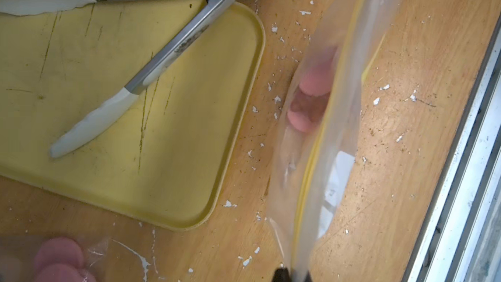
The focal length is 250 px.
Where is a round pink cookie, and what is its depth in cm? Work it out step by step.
Location: (59, 250)
Edge pixels: (34, 256), (82, 251)
Apparent size = √((82 − 34)² + (256 − 251)²) = 48 px
Actual size ≈ 4.5 cm
Depth = focal length × actual size ÷ apparent size = 250 × 4.5 ÷ 48 = 23.4 cm
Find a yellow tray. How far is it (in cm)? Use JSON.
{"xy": [19, 75], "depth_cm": 24.3}
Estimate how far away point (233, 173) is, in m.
0.257
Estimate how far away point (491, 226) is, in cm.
27.9
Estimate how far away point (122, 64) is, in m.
0.252
